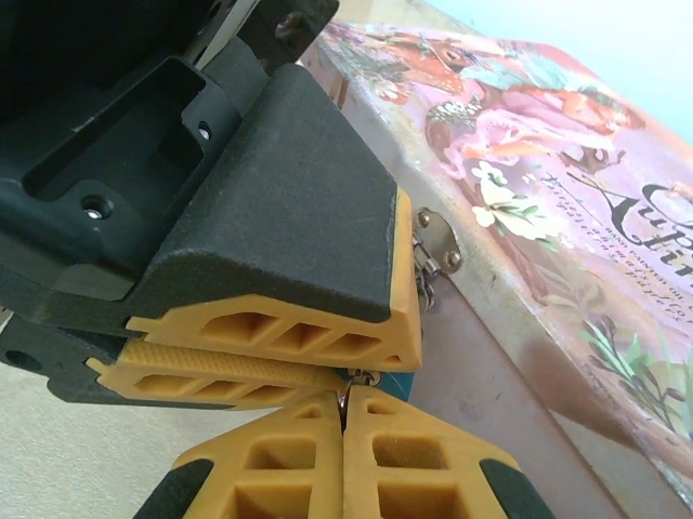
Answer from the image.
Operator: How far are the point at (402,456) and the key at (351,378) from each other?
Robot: 26 mm
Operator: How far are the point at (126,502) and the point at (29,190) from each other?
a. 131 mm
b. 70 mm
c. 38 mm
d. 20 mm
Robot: a
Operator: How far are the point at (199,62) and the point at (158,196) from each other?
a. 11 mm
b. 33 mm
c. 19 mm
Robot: b
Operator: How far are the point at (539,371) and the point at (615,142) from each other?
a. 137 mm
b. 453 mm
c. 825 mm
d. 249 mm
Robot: a
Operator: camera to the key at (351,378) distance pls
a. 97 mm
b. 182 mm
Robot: a
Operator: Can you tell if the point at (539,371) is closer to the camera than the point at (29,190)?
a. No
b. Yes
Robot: a
